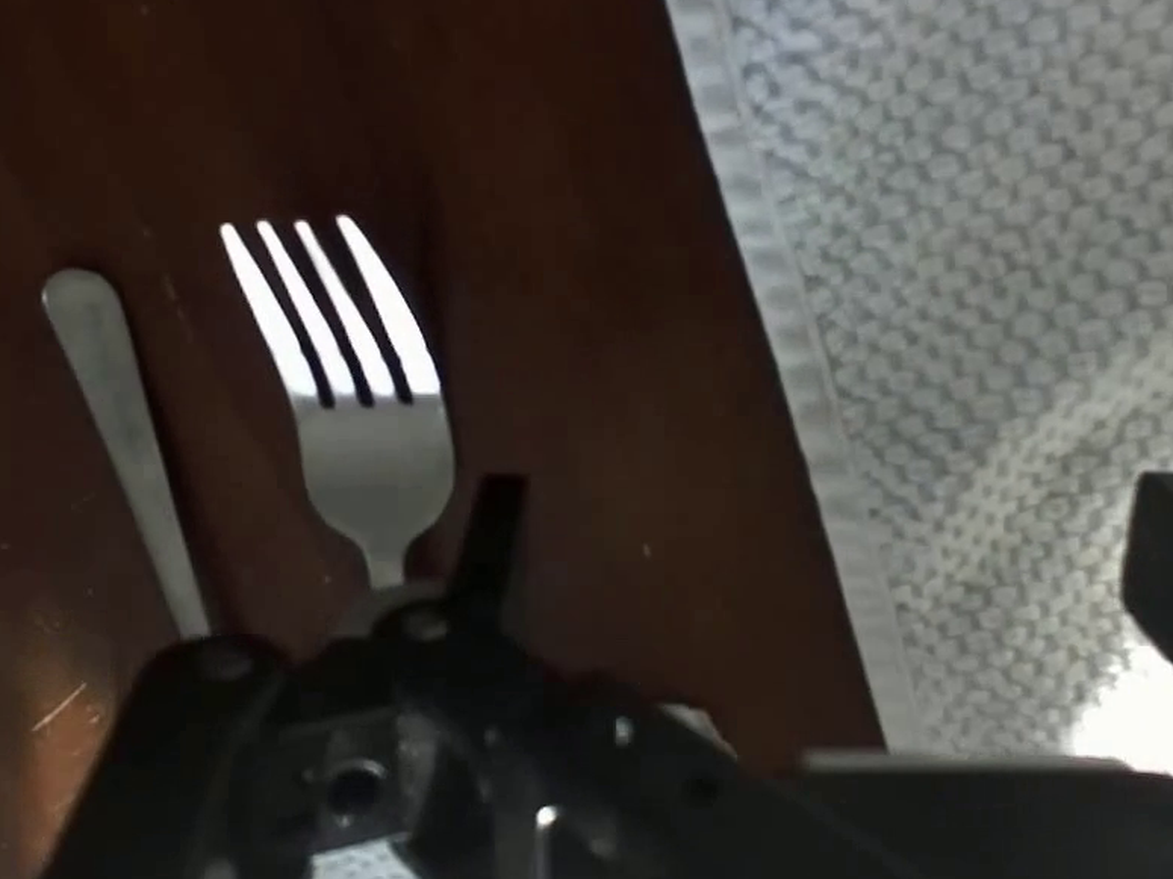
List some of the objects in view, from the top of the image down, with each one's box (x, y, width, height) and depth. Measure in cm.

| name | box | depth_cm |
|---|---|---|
| silver metal fork | [219, 216, 235, 376] | 19.6 |
| silver utensil handle | [41, 268, 171, 370] | 19.3 |

